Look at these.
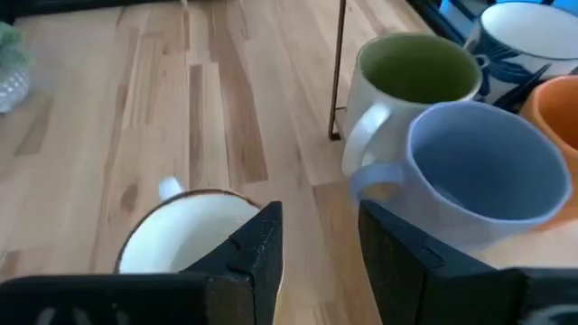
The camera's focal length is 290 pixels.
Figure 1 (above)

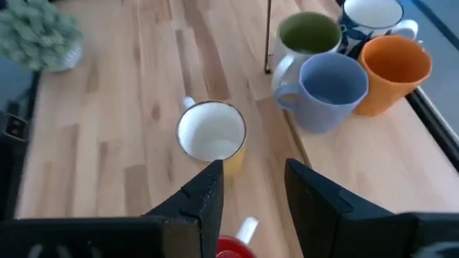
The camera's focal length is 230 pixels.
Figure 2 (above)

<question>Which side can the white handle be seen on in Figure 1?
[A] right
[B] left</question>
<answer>[A]</answer>
